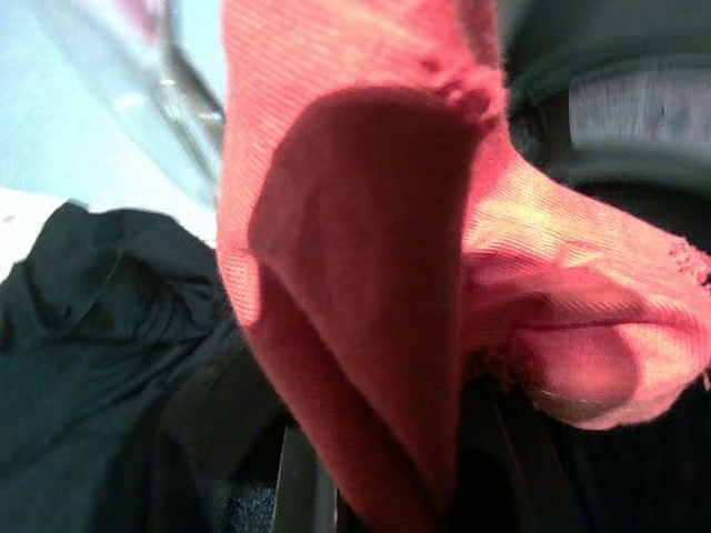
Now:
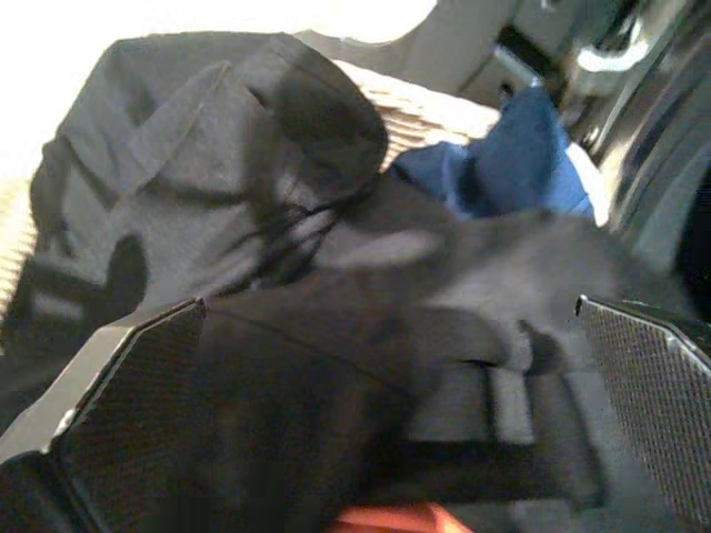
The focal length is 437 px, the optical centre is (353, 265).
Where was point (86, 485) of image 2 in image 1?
on the gripper
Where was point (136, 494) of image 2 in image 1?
on the gripper
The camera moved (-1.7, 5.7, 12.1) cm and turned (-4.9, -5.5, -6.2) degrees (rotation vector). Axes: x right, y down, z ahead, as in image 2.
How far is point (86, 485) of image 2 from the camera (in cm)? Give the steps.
Same point in image 1: it moves with the camera, so can't triangulate
Estimated depth ≈ 6.3 cm
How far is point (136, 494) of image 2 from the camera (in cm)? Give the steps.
Same point in image 1: it moves with the camera, so can't triangulate
Estimated depth ≈ 7.5 cm
